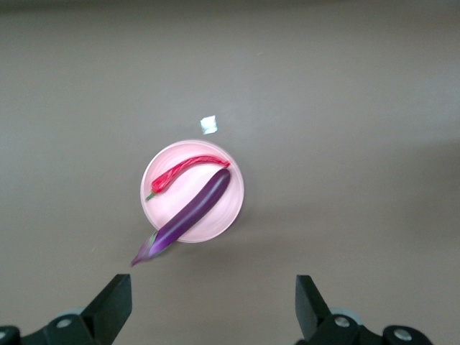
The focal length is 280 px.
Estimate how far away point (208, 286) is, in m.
0.579
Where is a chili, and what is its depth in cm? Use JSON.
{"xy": [163, 181], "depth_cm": 54.2}
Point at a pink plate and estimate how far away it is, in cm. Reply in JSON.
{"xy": [163, 206], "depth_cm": 56.2}
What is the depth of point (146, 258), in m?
0.510
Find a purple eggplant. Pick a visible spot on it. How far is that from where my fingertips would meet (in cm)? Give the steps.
Where the fingertips would meet: pixel (214, 280), depth ≈ 16.4 cm
Purple eggplant: pixel (210, 194), depth ≈ 53.1 cm
Forward = object depth - fingertip depth = 53.1 - 16.4 = 36.7 cm
Right of the fingertips ≈ -3.1 cm
Down from the fingertips ≈ -2.7 cm
Total distance = √(forward² + right² + down²) = √(36.7² + (-3.1)² + (-2.7)²) = 36.9 cm
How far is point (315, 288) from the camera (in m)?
0.133
